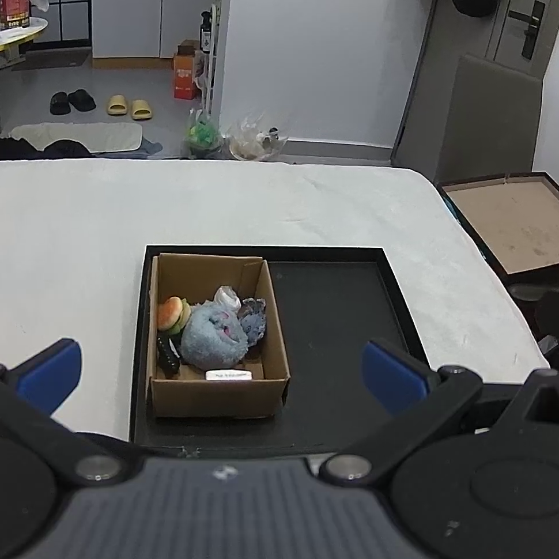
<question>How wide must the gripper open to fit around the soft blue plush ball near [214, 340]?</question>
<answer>~8.0 cm</answer>
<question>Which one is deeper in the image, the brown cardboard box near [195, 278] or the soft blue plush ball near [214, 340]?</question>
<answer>The brown cardboard box</answer>
